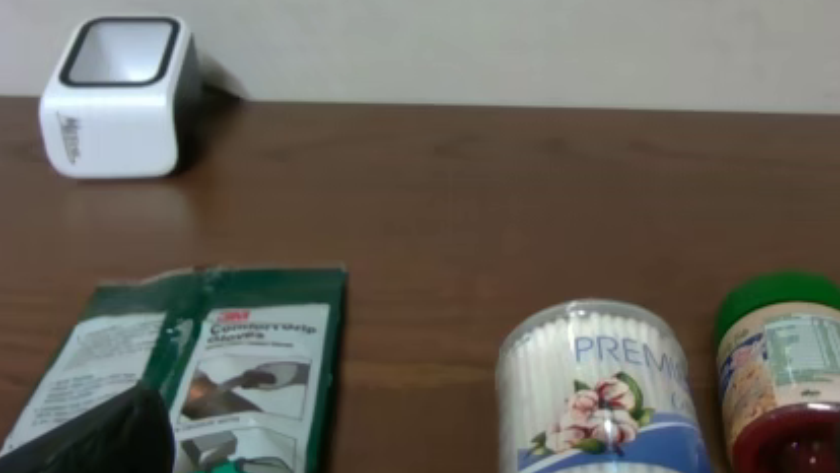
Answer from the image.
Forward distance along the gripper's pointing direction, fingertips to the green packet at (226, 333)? Approximately 7.6 inches.
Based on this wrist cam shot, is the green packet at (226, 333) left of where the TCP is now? Yes.
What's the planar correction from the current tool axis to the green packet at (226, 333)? Left 5.2 inches, down 4.8 inches.
